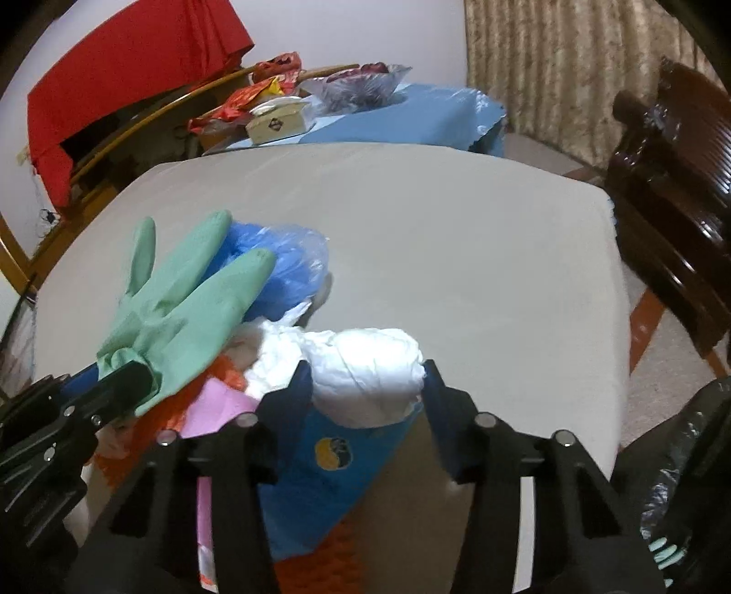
**Question:** Find a white crumpled wad. Give the pixel, then the depth in inches. Write 'null' for anything that's not in the picture.
**Answer:** (366, 375), 4in

**Question:** The beige covered table located at (457, 256) is less than 10in from camera, true? Return a boolean. Write 'null' for anything that's not in the picture.
**Answer:** true

**Question:** Find a blue packet. Give the pixel, then the depth in inches. Write 'null' for anything that's not in the picture.
**Answer:** (329, 466), 4in

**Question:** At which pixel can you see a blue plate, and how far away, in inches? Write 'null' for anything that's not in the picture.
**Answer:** null

**Question:** Find a blue plastic bag. Give the pixel, then the depth in inches. Write 'null' for anything that's not in the picture.
**Answer:** (283, 270), 6in

